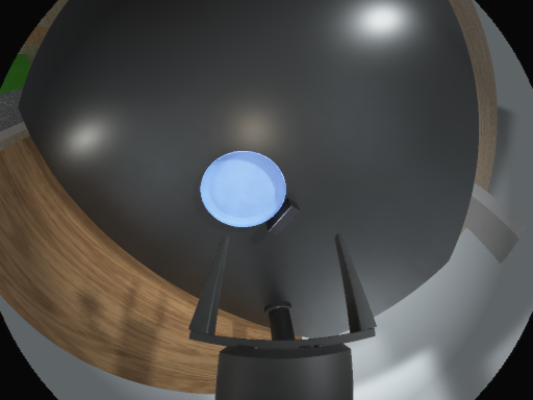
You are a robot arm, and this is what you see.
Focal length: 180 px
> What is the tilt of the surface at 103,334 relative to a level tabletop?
90°
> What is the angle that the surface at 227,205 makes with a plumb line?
90°
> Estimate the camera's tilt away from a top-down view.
32°
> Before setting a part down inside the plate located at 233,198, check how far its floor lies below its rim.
0.4 in
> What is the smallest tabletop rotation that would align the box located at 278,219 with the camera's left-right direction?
54°
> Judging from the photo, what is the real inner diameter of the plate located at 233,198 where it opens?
5.1 in
